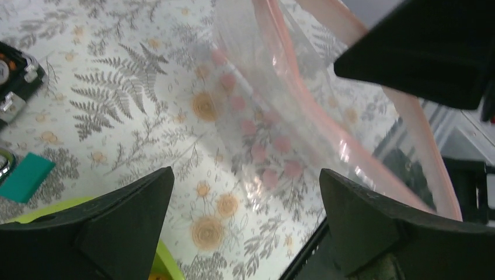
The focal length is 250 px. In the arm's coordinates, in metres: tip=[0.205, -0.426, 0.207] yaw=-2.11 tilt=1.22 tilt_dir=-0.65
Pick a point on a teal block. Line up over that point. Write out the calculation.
Teal block: at (23, 182)
Going straight down, the gripper lands at: (202, 203)
Error right in the picture ≈ -0.193 m
Error up in the picture ≈ 0.014 m
Picture right, in the arm's axes = (cos(yaw), sin(yaw)) = (cos(-2.11), sin(-2.11)) = (-0.513, -0.858)
Picture up, in the arm's axes = (-sin(yaw), cos(yaw)) = (0.858, -0.513)
Move = error right × picture right + error up × picture up = -0.193 × (-0.513, -0.858) + 0.014 × (0.858, -0.513) = (0.111, 0.158) m
New position = tip + move = (0.205, -0.426) + (0.111, 0.158) = (0.316, -0.268) m
Distance to move = √(0.111² + 0.158²) = 0.193 m
Lined up to begin with (within 0.02 m)? 0.193 ≥ 0.02, so no
